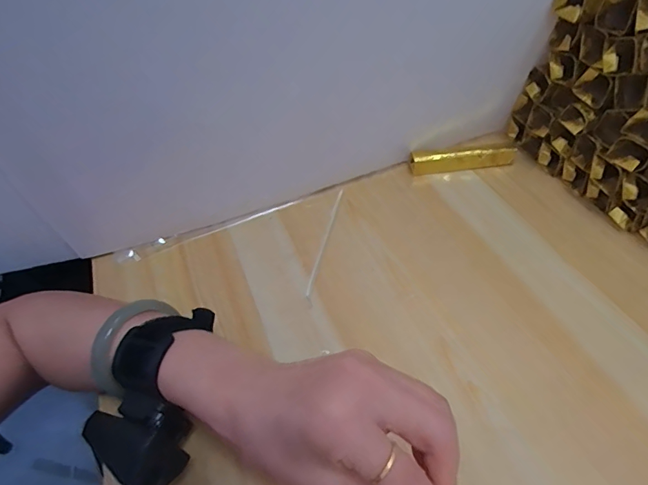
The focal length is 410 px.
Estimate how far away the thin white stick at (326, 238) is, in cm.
39.0
